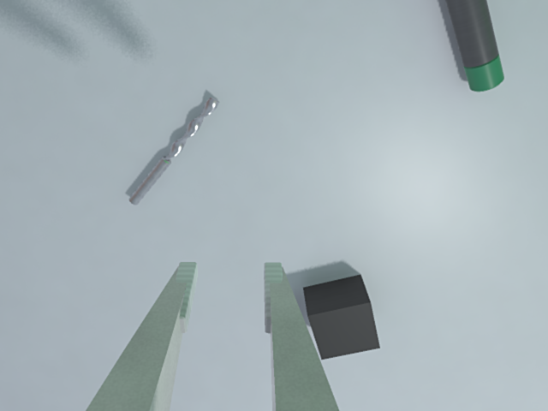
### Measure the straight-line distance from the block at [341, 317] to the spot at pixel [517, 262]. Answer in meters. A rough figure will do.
0.13 meters

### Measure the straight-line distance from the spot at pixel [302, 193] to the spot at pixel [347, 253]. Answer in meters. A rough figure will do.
0.06 meters

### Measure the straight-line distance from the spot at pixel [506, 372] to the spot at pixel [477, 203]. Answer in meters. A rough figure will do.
0.18 meters

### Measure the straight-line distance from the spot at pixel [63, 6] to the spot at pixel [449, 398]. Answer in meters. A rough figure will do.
0.42 meters

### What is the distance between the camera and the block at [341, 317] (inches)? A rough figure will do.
11 inches

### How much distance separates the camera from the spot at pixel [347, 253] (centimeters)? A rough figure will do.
28 centimeters

